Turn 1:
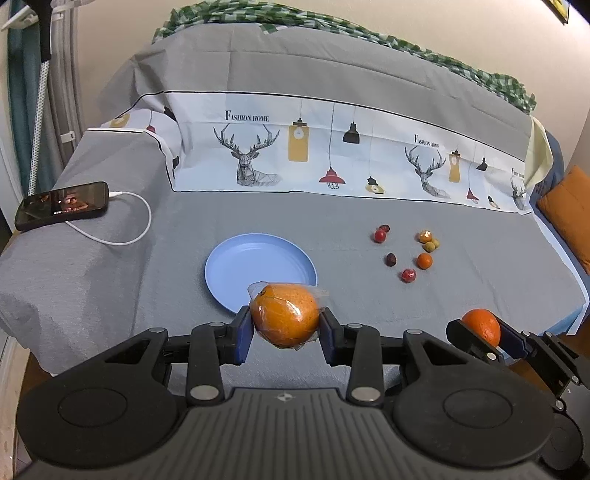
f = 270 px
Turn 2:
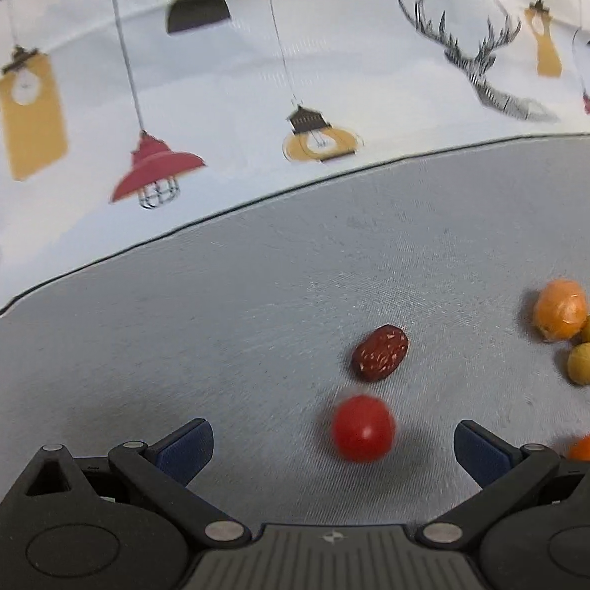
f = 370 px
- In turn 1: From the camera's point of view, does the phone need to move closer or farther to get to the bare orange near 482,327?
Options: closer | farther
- closer
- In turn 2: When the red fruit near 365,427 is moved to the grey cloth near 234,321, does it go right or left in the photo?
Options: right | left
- left
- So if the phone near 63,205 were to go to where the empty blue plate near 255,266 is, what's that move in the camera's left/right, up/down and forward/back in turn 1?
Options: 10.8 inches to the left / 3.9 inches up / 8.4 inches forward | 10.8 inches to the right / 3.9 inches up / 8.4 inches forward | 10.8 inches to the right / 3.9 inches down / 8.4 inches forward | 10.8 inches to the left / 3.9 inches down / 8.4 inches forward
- 10.8 inches to the right / 3.9 inches down / 8.4 inches forward
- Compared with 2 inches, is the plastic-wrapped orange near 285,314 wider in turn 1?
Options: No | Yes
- No
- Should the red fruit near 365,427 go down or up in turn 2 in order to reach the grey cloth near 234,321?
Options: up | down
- up
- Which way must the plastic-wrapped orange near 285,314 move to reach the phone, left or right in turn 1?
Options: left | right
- left
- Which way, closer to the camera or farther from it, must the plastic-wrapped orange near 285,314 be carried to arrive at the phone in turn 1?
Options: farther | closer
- farther
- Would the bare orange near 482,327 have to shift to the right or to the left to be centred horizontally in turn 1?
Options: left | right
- left
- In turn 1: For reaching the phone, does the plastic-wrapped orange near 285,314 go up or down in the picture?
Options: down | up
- up
